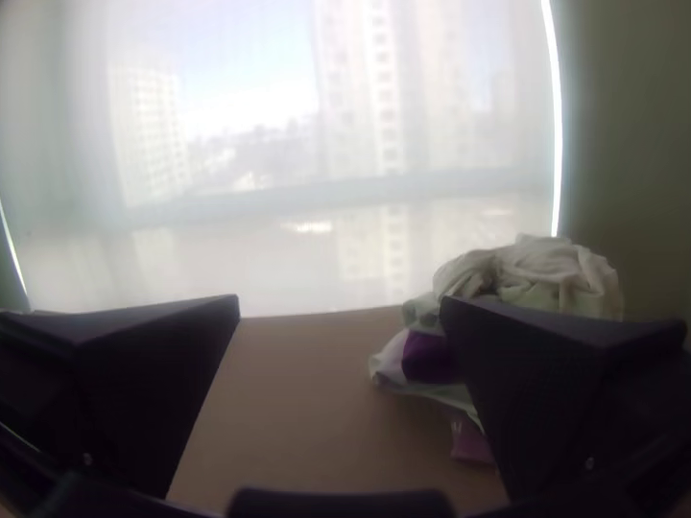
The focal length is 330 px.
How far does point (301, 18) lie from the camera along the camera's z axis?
1.936 feet

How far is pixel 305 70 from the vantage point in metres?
0.644

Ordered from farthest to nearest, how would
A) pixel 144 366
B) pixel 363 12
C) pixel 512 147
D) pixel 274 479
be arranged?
pixel 512 147 → pixel 363 12 → pixel 274 479 → pixel 144 366

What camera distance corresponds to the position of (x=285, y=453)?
34.1 centimetres

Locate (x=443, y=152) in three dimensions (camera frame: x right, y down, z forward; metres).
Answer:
(0.230, -0.244, 0.714)

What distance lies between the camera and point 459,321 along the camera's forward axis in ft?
0.324

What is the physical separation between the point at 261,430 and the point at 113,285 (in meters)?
0.841

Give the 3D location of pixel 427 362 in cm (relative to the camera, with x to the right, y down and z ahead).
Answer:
(8.6, 11.0, 33.0)

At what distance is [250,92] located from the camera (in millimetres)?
666

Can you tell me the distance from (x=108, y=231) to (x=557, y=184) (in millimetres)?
1299

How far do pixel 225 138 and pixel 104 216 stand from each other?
48.4cm

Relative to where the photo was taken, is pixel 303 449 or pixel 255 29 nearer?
pixel 303 449

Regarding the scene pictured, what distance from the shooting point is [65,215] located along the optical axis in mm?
797

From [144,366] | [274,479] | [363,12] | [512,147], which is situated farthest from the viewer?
[512,147]

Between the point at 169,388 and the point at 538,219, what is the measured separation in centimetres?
90.9

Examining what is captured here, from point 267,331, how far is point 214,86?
566 mm

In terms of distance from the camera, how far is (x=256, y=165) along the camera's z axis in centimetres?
73.8

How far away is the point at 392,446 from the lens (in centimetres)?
34.1

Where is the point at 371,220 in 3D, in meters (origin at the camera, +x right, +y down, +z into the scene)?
(0.063, -0.093, 0.786)

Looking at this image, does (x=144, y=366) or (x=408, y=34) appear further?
(x=408, y=34)

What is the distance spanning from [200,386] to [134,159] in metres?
0.890

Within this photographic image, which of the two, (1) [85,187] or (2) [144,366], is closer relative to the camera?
(2) [144,366]

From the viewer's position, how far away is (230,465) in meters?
0.320
